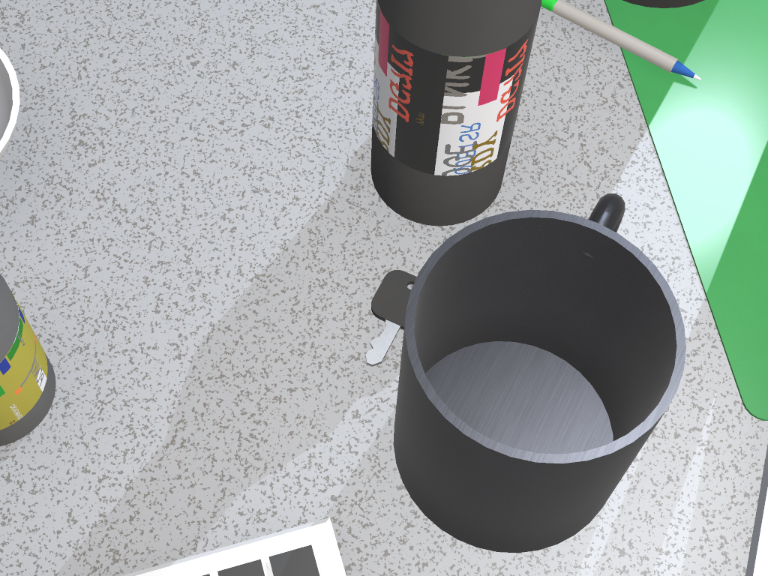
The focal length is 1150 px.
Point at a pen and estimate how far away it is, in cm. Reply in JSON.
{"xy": [618, 37], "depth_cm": 54.8}
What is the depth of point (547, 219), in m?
0.389
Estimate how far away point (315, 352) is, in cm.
47.4
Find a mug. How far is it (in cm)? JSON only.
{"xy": [532, 374], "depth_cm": 46.8}
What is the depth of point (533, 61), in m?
0.549
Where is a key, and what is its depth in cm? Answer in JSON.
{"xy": [389, 312], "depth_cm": 48.1}
